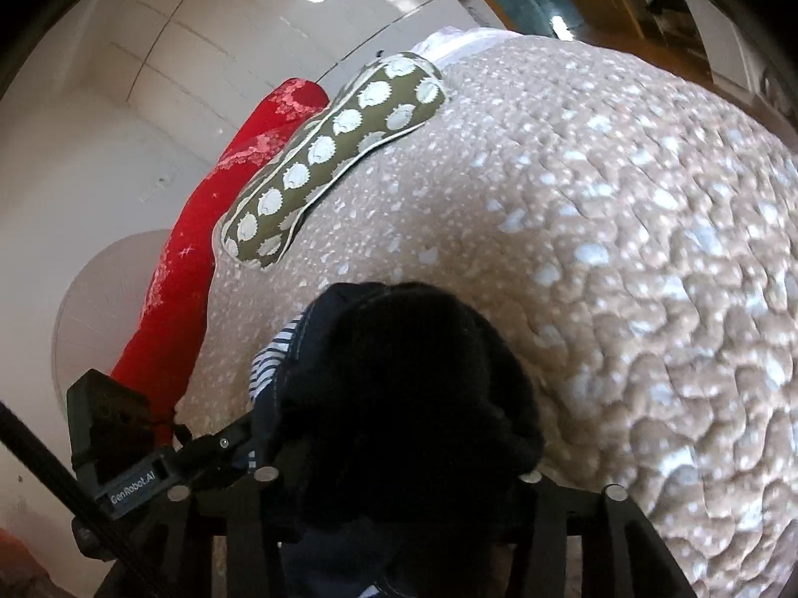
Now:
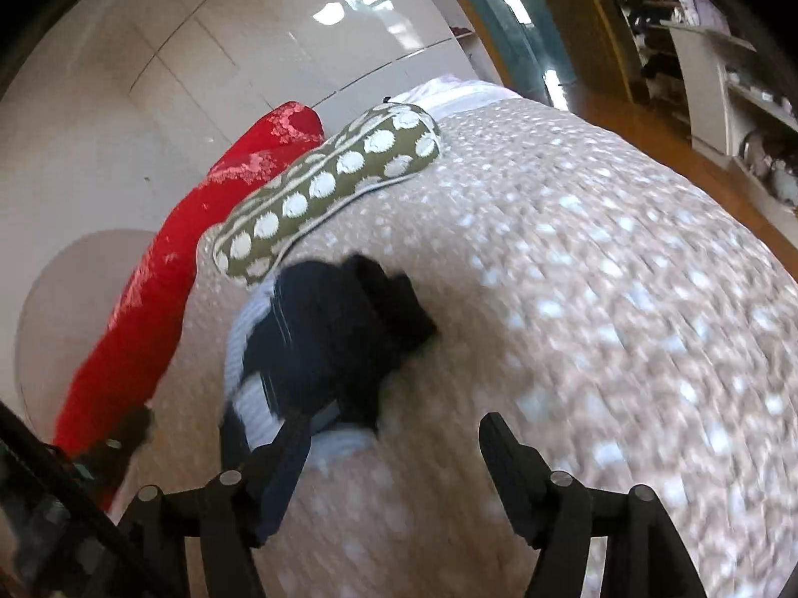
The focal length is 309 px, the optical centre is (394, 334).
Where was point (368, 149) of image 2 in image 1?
[364, 104]
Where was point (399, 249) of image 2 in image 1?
[408, 204]
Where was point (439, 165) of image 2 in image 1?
[445, 109]
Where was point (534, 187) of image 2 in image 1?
[553, 112]
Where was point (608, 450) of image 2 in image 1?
[676, 456]
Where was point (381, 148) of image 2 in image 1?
[378, 100]
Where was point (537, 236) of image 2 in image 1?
[566, 166]
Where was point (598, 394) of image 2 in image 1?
[664, 374]
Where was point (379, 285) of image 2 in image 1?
moved
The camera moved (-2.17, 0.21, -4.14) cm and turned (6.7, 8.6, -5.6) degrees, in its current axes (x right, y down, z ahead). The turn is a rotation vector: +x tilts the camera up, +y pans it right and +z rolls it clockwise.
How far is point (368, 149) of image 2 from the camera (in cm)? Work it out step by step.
In image 1: (364, 104)
Lens distortion: too large to triangulate
Estimated depth ~ 35.8 cm
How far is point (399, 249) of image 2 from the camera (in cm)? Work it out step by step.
In image 1: (408, 204)
Lens distortion: too large to triangulate
Estimated depth ~ 29.8 cm
